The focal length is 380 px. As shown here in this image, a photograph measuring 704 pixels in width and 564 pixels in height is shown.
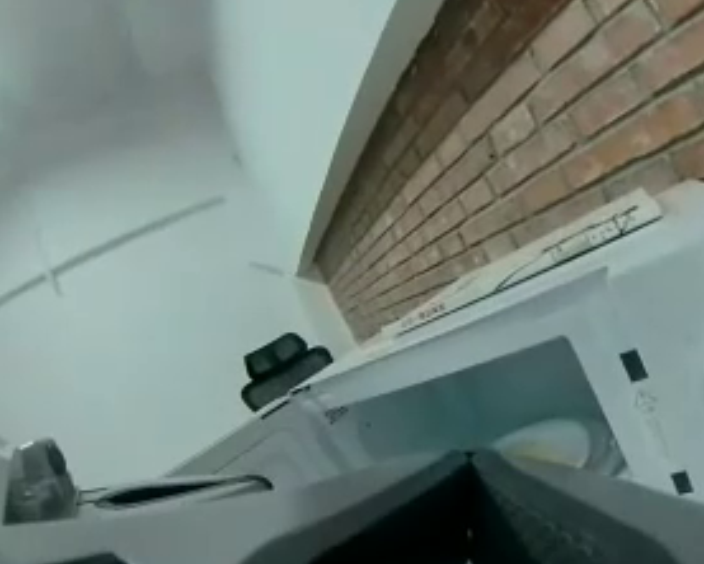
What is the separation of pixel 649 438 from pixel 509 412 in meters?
0.362

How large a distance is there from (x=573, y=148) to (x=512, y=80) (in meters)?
0.156

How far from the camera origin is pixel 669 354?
159 millimetres

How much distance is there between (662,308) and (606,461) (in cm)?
23.9

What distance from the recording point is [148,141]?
114.98 inches

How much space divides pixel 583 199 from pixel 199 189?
2.908 metres

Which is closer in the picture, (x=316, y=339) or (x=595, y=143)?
(x=595, y=143)

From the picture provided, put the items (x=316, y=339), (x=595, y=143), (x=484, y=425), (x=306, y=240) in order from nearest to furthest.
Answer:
(x=595, y=143), (x=484, y=425), (x=306, y=240), (x=316, y=339)

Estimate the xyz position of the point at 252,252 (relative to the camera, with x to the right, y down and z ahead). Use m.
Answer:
(-0.718, -0.206, 2.882)

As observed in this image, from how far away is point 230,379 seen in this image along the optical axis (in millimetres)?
2709

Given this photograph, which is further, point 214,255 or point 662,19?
point 214,255

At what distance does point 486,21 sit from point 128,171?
3051 mm

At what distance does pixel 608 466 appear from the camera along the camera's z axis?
29.7 centimetres

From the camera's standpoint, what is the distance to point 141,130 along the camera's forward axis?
9.596 ft

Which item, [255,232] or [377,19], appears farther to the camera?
[255,232]

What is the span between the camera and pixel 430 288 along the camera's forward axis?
1.150 metres

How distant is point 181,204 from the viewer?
288.9cm

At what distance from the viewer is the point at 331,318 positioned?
2.693 m

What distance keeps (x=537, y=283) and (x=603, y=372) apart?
0.074 meters

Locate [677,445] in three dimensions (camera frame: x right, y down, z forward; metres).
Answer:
(0.201, 0.113, 0.179)

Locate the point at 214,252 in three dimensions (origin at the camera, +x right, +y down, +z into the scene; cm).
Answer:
(-99.1, -20.3, 286.3)

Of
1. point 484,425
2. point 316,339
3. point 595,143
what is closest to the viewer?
point 595,143

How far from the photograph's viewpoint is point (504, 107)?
0.569 m
